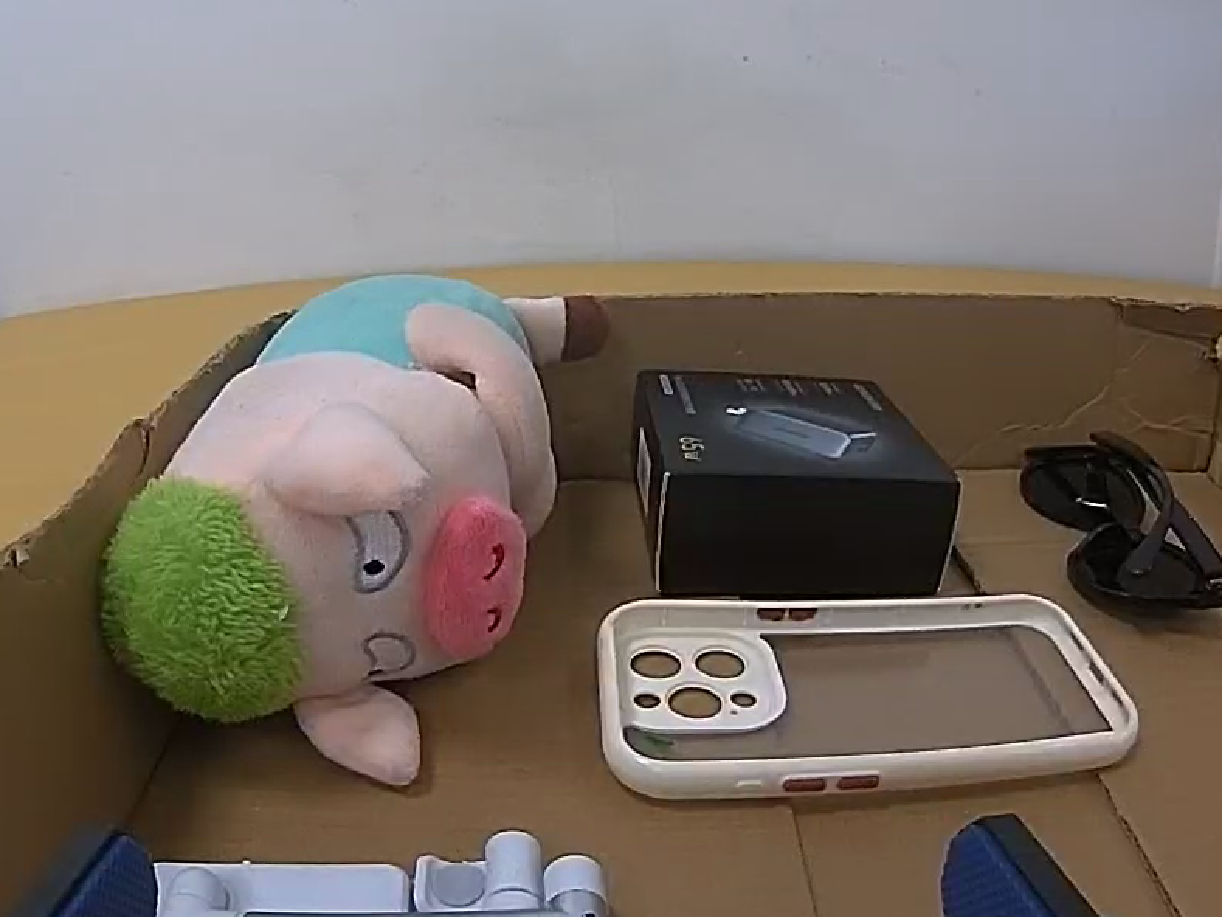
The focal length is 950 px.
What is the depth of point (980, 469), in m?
0.39
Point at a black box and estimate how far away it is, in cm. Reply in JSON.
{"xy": [773, 484], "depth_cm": 28.6}
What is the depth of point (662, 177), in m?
0.81
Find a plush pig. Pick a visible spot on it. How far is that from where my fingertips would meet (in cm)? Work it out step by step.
Where the fingertips would meet: pixel (544, 795), depth ≈ 13.1 cm
Plush pig: pixel (332, 540), depth ≈ 21.4 cm
Forward = object depth − fingertip depth = 21.4 − 13.1 = 8.3 cm
Right of the fingertips ≈ -4.8 cm
Down from the fingertips ≈ -3.6 cm
Straight-line distance = √(forward² + right² + down²) = √(8.3² + (-4.8)² + (-3.6)²) = 10.2 cm
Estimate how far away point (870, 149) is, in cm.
79.3
